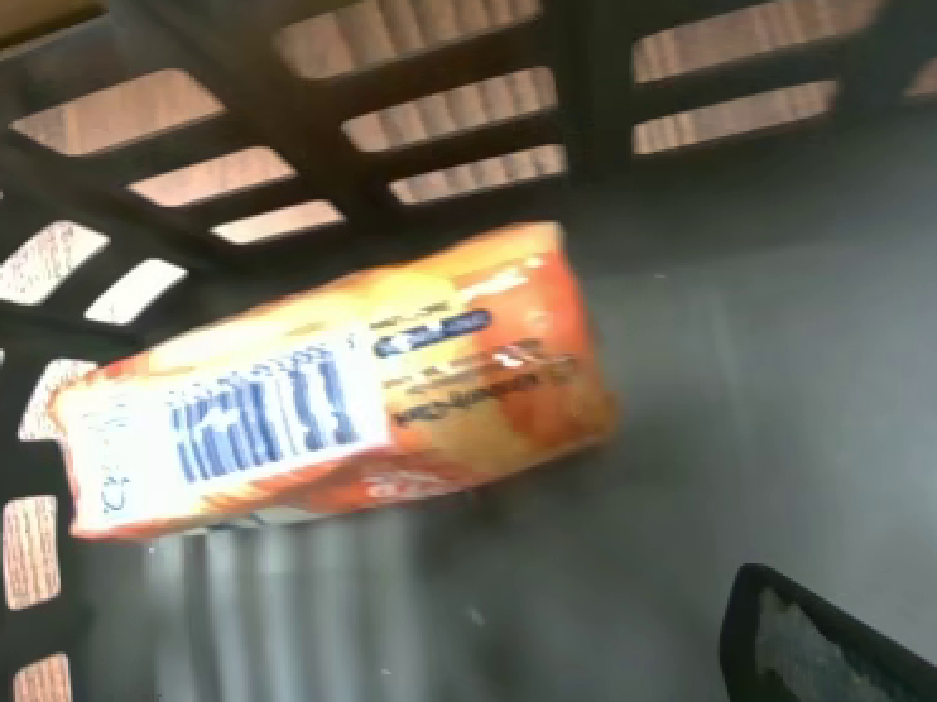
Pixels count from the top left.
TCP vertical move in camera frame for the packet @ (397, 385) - up
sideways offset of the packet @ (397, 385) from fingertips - right: 0.6 cm
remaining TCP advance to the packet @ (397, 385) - 1.6 cm
